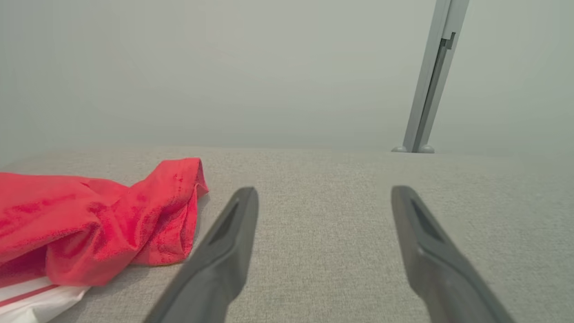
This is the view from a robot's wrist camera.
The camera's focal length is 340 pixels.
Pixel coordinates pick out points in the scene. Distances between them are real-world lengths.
The estimated distance from the spot at pixel <98, 314> to the spot at pixel <302, 69> is 22.7 in.
In camera coordinates, the spot at pixel <302, 69> has a depth of 27.9 in.
The spot at pixel <468, 177> lies at a distance from the spot at pixel <32, 124> of about 33.3 in.
Looking through the camera, the spot at pixel <32, 124> is about 30.1 in away.
The range from the camera to the spot at pixel <278, 317> is 9.1 in.
The distance between the lens and the spot at pixel <98, 314> is 9.4 in.
The extra depth of the spot at pixel <468, 177> over the spot at pixel <355, 271> is 5.7 in.
